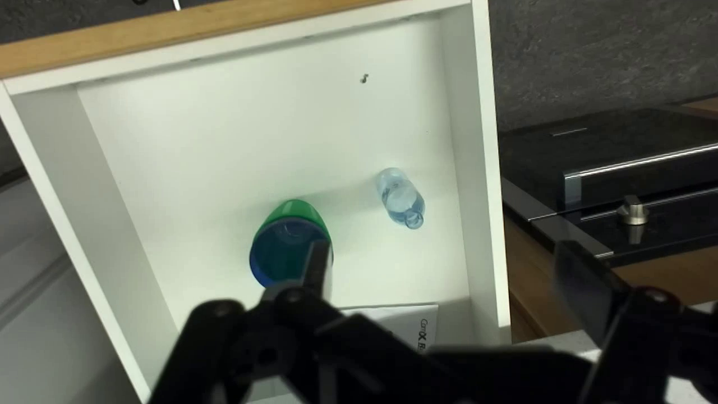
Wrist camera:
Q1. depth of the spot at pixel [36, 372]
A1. 46.2 centimetres.

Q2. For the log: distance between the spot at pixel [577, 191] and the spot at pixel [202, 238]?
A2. 53.8 centimetres.

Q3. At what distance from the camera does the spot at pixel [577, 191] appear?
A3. 62.8 centimetres.

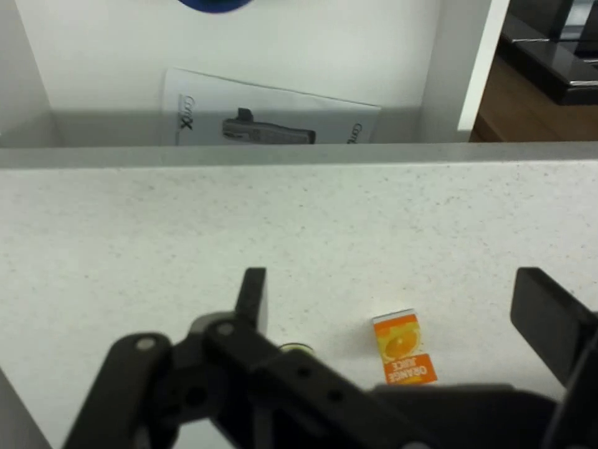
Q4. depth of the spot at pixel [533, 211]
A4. 35.0 centimetres.

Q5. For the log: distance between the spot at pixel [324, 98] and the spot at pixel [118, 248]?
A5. 23.5 centimetres.

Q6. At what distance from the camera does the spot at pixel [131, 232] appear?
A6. 34.1 centimetres.

